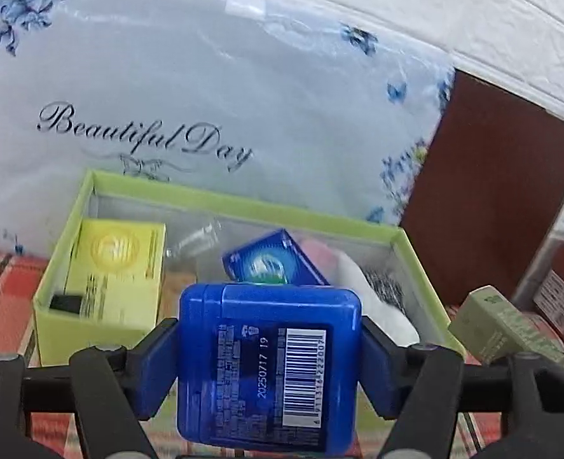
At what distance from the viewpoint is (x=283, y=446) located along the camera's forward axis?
127mm

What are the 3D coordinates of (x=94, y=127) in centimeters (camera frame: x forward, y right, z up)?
(33.8, -14.5, 7.8)

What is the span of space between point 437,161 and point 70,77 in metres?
0.319

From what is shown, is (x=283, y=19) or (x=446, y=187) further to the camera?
(x=446, y=187)

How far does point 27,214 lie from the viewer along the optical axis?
0.368m

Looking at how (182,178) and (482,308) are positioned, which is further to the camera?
(182,178)

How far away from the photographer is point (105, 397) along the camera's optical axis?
3.10 inches

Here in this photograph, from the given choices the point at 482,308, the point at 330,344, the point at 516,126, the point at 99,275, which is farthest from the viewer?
the point at 516,126

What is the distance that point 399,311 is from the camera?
0.341 m

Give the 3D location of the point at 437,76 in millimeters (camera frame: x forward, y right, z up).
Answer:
(368, 131, 127)

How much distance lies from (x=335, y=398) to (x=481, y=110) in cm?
35.1

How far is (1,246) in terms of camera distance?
14.94 inches

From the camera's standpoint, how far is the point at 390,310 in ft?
1.100

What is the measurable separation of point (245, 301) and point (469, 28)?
0.360 m

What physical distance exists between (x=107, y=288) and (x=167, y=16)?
0.195m

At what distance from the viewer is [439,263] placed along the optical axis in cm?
47.9

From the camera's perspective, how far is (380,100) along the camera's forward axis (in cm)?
37.1

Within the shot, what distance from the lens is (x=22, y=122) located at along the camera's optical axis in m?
0.322

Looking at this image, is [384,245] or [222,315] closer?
[222,315]

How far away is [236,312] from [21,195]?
31.2 cm

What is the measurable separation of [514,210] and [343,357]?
41.0cm

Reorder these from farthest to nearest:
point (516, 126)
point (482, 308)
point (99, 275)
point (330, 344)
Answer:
point (516, 126) > point (99, 275) > point (482, 308) > point (330, 344)

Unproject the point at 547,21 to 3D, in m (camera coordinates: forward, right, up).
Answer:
(0.377, 0.263, 0.200)
